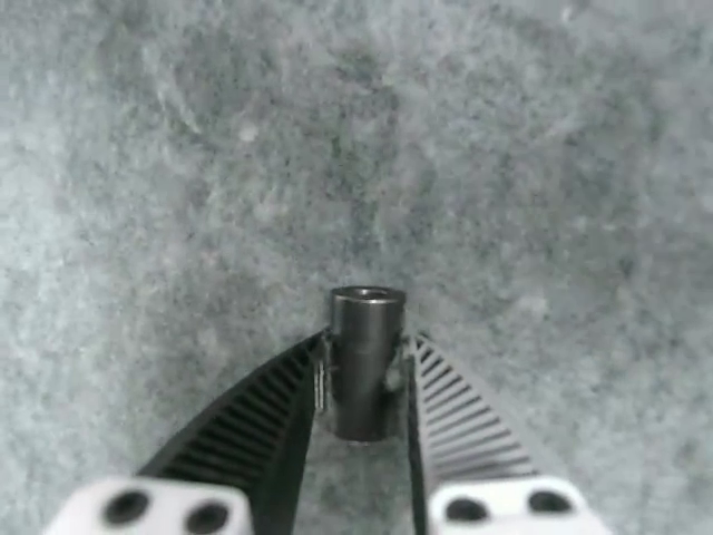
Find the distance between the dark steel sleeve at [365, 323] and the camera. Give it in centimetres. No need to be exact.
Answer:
11 cm
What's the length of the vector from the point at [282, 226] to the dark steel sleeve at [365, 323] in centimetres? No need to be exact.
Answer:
4 cm
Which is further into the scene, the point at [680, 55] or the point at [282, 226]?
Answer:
the point at [282, 226]
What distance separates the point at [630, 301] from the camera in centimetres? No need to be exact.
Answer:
11 cm
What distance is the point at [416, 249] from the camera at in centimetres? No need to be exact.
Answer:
12 cm
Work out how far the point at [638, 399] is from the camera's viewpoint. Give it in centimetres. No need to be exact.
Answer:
11 cm
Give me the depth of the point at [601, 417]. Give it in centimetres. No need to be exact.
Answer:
11 cm
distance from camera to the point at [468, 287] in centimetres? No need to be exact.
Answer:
12 cm
